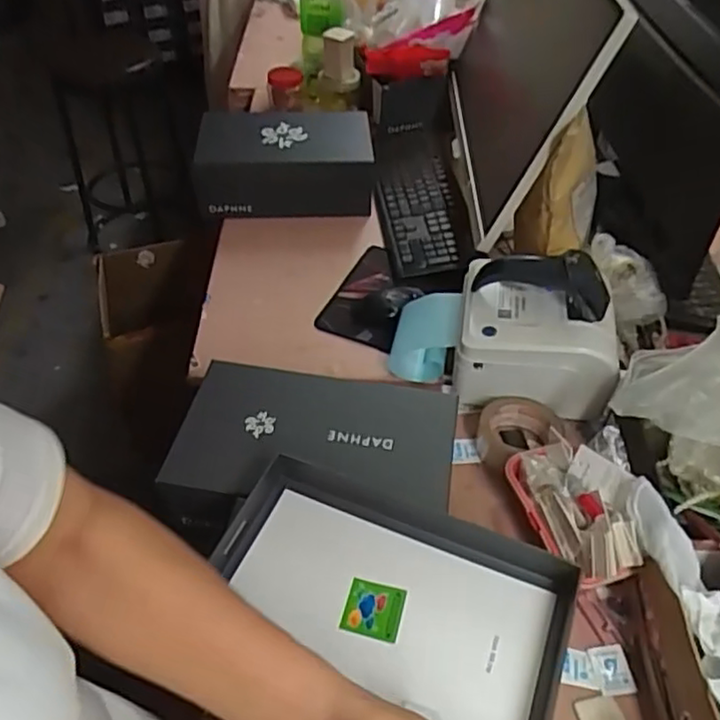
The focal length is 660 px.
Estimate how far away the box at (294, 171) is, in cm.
114.8
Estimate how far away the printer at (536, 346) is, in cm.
84.5
